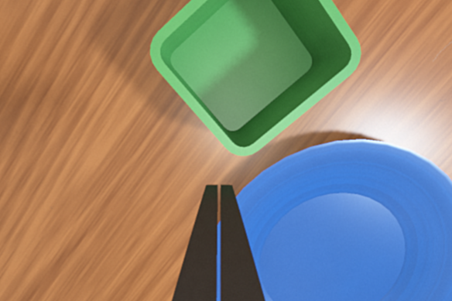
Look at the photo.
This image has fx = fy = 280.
(1) Camera view: the bin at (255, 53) left or right of the gripper?
Solution: For the bin, it's right.
(2) Along the approach axis, how far is the plate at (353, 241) ahead of the jaws, in centimetres?
Solution: About 9.1 cm, forward only.
(3) In this image, how far are the gripper's fingertips from the point at (0, 59), in centimetres?
Solution: I estimate 21.6 cm.
(4) How should I move, left or right, to get my gripper in line with the plate?
Solution: For the plate, it's right.
(5) Test item: indicate whether the point at (322, 203) is located left or right of the gripper.
Solution: Right, as far as I can tell.
